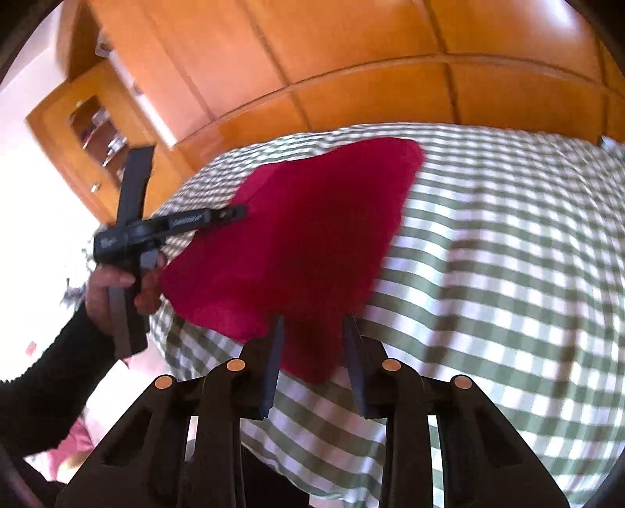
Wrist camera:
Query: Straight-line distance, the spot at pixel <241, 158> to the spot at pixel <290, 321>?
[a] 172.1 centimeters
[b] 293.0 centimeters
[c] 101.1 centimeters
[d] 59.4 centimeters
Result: [d] 59.4 centimeters
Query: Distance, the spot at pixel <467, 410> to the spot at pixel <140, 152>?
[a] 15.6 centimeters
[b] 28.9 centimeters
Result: [b] 28.9 centimeters
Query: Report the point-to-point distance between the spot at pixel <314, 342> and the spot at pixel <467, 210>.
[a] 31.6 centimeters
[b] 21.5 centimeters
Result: [b] 21.5 centimeters
